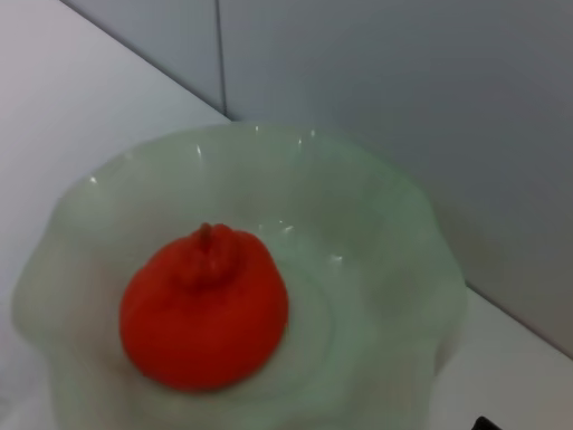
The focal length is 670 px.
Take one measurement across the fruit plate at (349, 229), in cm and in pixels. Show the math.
Actual size: about 19.8 cm
Opposite edges: (48, 373), (439, 232)
Apparent size = sqrt((439 - 48)^2 + (373 - 232)^2) = 416 px
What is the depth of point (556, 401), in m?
0.369
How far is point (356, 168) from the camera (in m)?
0.391
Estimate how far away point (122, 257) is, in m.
0.363
